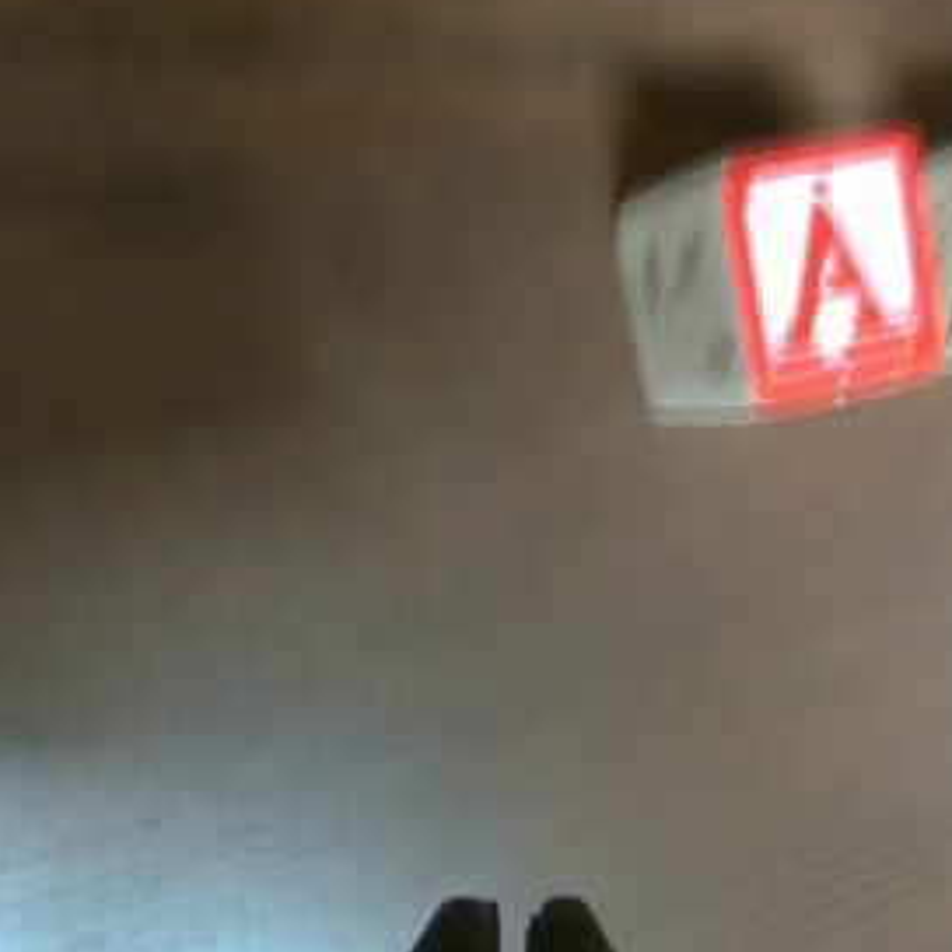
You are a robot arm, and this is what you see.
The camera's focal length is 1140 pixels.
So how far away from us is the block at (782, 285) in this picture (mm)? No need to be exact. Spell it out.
One hundred thirty-nine millimetres
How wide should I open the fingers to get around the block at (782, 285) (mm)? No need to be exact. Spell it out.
Forty-one millimetres
